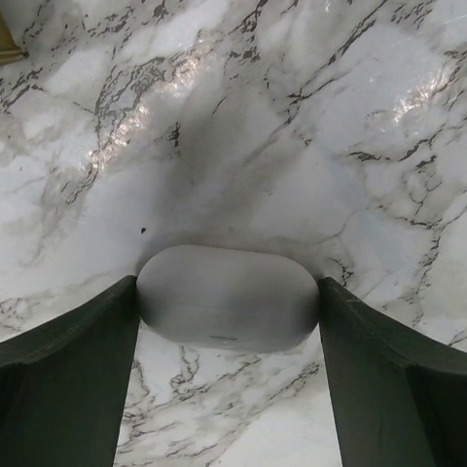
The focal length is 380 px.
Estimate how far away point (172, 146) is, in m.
0.129
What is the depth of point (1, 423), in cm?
6.4
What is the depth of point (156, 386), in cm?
18.1
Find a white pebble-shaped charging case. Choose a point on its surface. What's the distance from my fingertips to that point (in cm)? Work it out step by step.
Where the fingertips would meet: at (230, 286), depth ~ 14.9 cm
White pebble-shaped charging case: at (206, 297), depth ~ 12.9 cm
Ahead = object depth - fingertip depth = 12.9 - 14.9 = -2.0 cm
Right of the fingertips ~ -0.7 cm
Down from the fingertips ~ 0.1 cm
Straight-line distance = sqrt(ahead**2 + right**2 + down**2) = sqrt((-2.0)**2 + (-0.7)**2 + 0.1**2) = 2.1 cm
